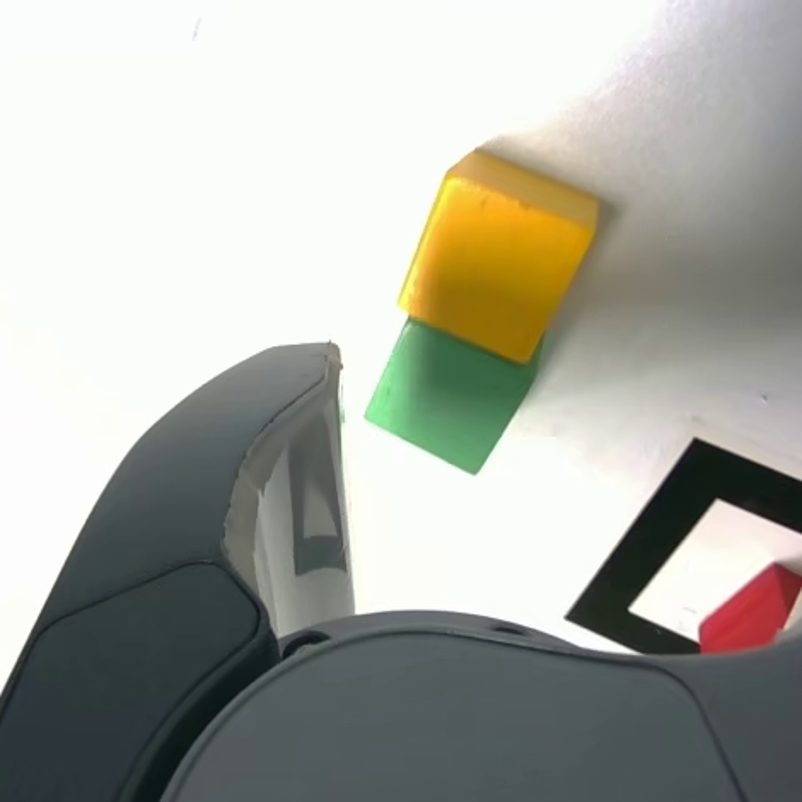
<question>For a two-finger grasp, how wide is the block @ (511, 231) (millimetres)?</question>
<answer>39 millimeters</answer>
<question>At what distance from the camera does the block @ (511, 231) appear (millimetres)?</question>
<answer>170 millimeters</answer>
